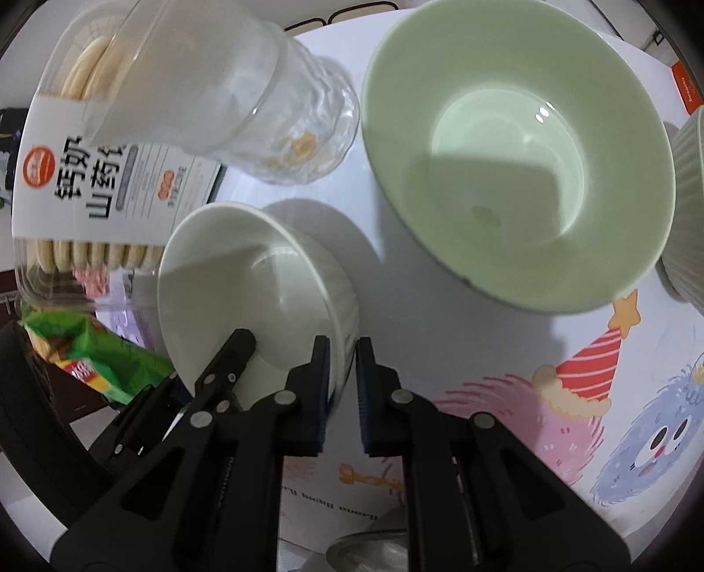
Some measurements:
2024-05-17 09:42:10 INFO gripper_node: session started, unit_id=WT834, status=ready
**Estimate the distance between the camera and pixel <114, 309>.**
270 millimetres

**If I'm looking through this camera, how far away is the tabletop at <439, 352>?**
127 millimetres

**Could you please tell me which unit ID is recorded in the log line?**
WT834

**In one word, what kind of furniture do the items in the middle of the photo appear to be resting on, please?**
Table

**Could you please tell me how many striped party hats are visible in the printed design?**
Just one

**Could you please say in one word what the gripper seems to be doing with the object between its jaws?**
Grasping

